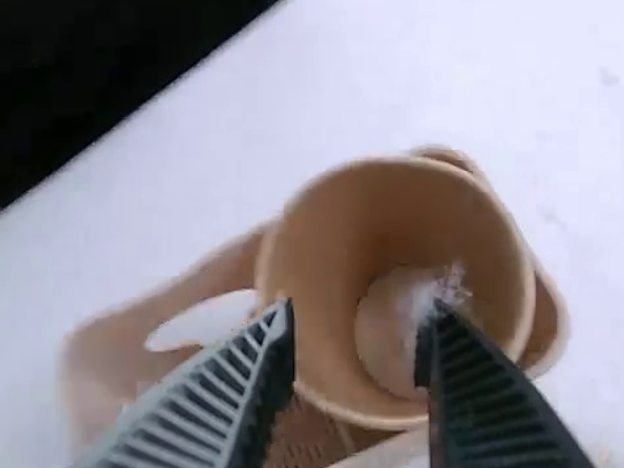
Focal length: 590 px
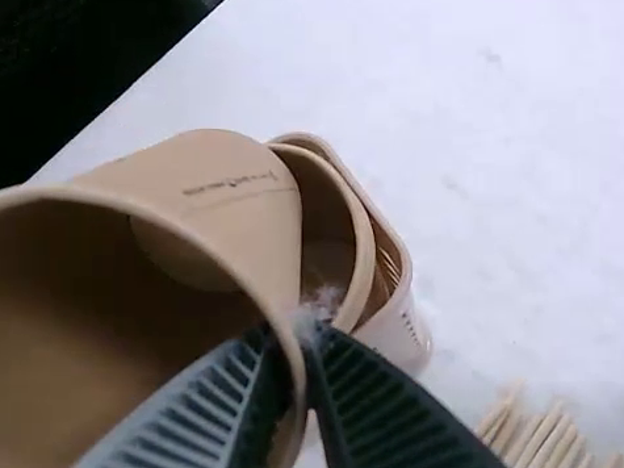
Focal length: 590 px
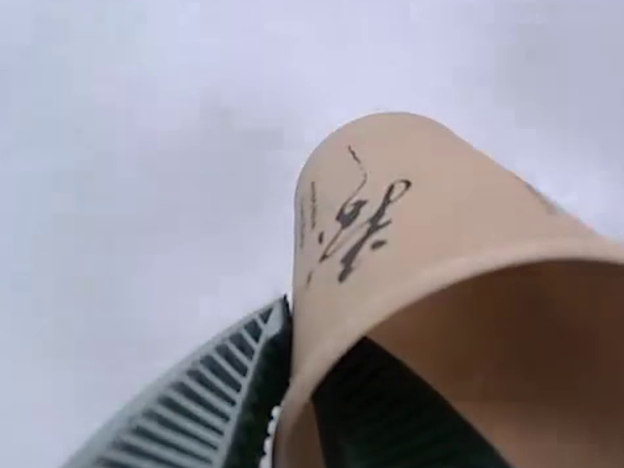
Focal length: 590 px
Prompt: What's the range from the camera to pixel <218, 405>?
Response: 10.1 centimetres.

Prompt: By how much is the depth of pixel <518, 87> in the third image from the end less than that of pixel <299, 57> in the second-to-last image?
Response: 6.0 centimetres.

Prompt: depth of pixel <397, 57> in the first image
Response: 38.0 centimetres.

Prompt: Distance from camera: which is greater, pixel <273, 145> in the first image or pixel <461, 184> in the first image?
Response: Pixel <273, 145> in the first image.

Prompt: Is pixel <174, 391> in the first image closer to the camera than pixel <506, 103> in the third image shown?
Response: Yes.

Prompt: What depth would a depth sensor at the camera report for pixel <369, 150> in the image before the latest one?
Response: 37.8 centimetres.

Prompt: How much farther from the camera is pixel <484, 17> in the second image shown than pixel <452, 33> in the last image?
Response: 9.1 centimetres.

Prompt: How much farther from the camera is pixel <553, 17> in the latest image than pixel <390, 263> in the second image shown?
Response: 8.7 centimetres.

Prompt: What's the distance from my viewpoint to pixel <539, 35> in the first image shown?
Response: 36.3 centimetres.

